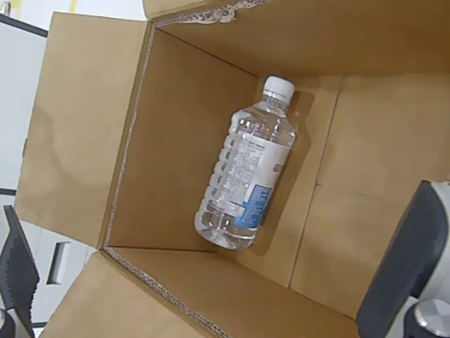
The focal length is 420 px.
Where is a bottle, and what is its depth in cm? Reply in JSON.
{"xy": [250, 166], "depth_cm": 41.8}
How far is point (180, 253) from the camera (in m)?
0.45
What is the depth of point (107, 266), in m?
0.37
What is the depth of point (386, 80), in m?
0.37
